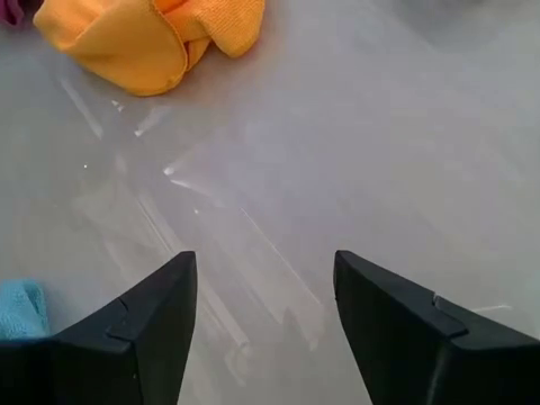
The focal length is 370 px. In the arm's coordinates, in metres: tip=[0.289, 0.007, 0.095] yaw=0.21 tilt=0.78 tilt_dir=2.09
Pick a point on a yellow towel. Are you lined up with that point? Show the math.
Yellow towel: at (136, 39)
Going straight down, the gripper lands at: (309, 304)
Gap right in the image ≈ -0.105 m
Gap up in the image ≈ 0.181 m
Image right, in the arm's axes = (cos(yaw), sin(yaw)) = (cos(0.21), sin(0.21)) = (0.978, 0.208)
Image up, in the arm's axes = (-sin(yaw), cos(yaw)) = (-0.208, 0.978)
Move = gap right · image right + gap up · image up = -0.105 · (0.978, 0.208) + 0.181 · (-0.208, 0.978) = (-0.140, 0.155) m
New position = tip + move = (0.289, 0.007) + (-0.140, 0.155) = (0.149, 0.162) m
Length of the move = √((-0.140)² + 0.155²) = 0.209 m
Lined up (within 0.02 m)? 0.209 ≥ 0.02, so no
